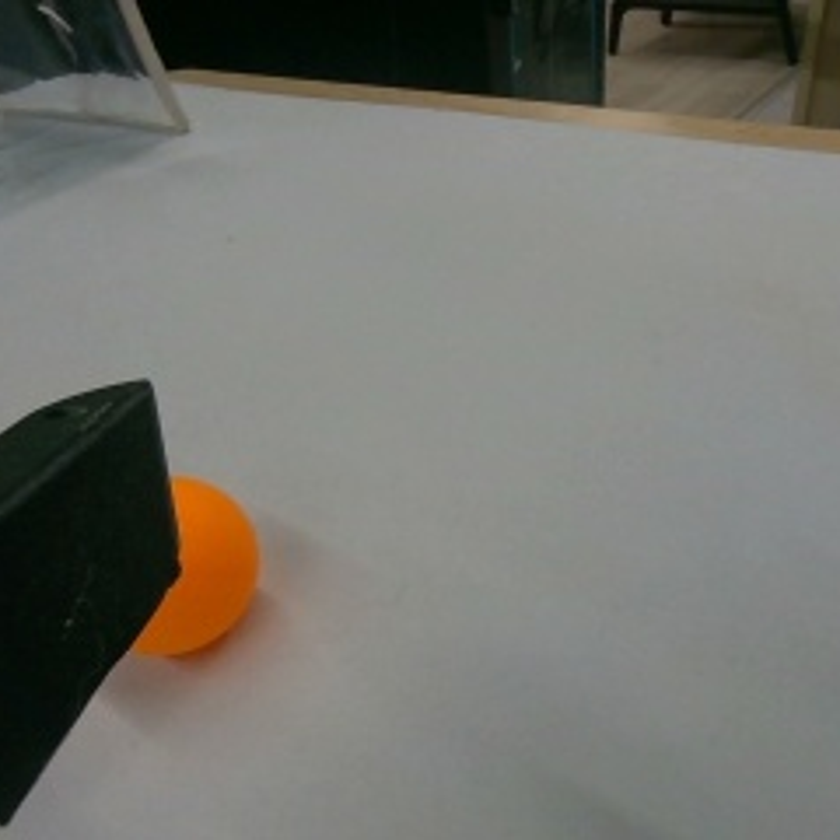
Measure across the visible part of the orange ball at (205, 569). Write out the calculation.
True size ~ 3.4 cm
Edge pixels: (186, 652), (223, 495)
Size in pixels = sqrt((223 - 186)**2 + (652 - 495)**2) = 161 px
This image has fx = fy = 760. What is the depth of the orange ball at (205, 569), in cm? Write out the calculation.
Distance from the camera = focal length * true size / size in pixels = 760 * 3.4 / 161 = 16.0 cm
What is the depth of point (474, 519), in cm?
20.2
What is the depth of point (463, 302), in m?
0.294
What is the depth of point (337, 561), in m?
0.194
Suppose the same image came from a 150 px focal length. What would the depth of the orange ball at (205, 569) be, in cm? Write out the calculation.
Distance from the camera = focal length * true size / size in pixels = 150 * 3.4 / 161 = 3.2 cm
